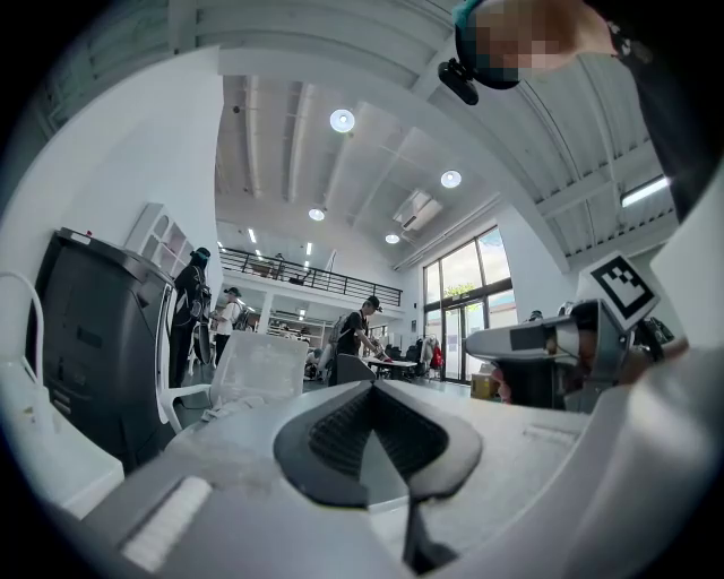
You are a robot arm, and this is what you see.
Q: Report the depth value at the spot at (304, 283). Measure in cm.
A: Its depth is about 607.9 centimeters.
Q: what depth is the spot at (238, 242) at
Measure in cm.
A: 639.9 centimeters or so.
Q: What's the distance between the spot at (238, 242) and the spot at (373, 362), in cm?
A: Roughly 801.9 centimeters in a straight line.
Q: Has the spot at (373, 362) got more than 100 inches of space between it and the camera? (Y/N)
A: N
